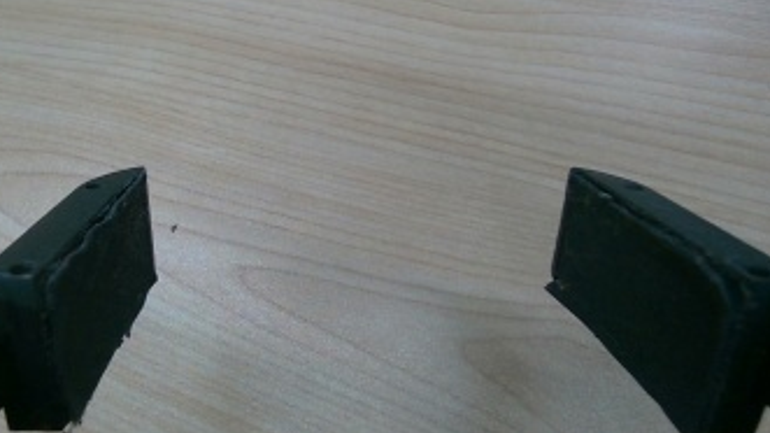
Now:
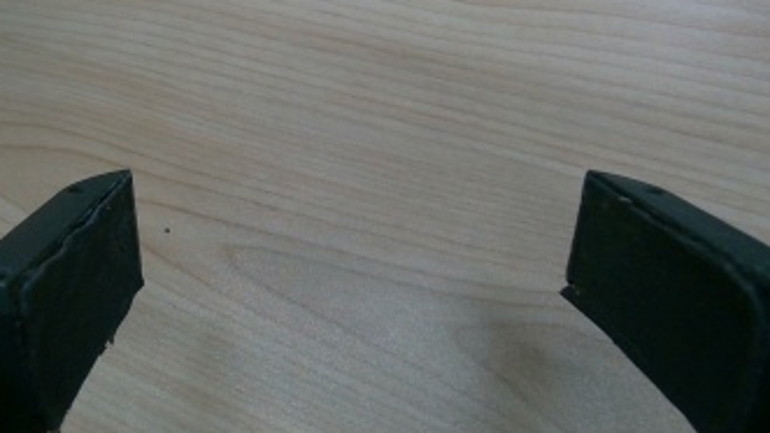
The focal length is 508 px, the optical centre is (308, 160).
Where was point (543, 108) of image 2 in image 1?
[539, 127]
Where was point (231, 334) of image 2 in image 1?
[245, 352]
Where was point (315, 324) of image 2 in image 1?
[326, 342]
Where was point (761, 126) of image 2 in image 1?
[747, 142]
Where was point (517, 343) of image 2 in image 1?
[522, 356]
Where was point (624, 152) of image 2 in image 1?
[618, 169]
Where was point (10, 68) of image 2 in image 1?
[22, 96]
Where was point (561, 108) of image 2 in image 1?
[556, 127]
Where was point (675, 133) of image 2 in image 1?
[666, 150]
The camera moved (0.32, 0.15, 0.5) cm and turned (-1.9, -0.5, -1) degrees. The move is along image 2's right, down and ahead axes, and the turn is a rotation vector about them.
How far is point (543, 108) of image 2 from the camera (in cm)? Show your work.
In image 1: (539, 127)
Lens distortion: small
Corrected for the turn = (539, 127) rotated by (1.9, 0.5, 1) degrees = (546, 114)
Parallax in y = 114 − 108 = 6 px, too small to triangulate
Estimated depth ≈ 14.6 cm
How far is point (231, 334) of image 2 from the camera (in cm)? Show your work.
In image 1: (245, 352)
Lens distortion: small
Corrected for the turn = (245, 352) rotated by (1.9, 0.5, 1) degrees = (247, 332)
Parallax in x = 247 − 231 = 16 px
Pixels from centre = 247 − 308 = -61 px
Depth = (focal length × move right − pixels from centre × move ahead) ÷ parallax = (508 × 0.32 − (-61) × 0.5) ÷ 16 = (162.56 − (-30.5)) ÷ 16 = 193.06 ÷ 16 = 12.1 cm
